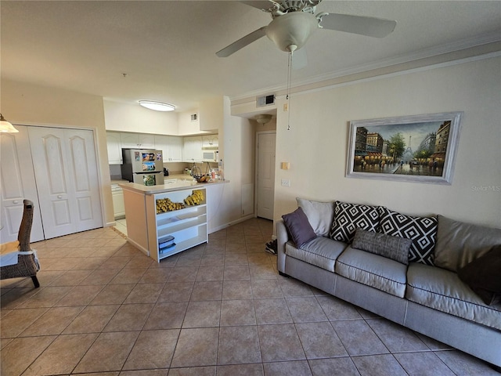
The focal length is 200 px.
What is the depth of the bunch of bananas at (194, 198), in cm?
338.9
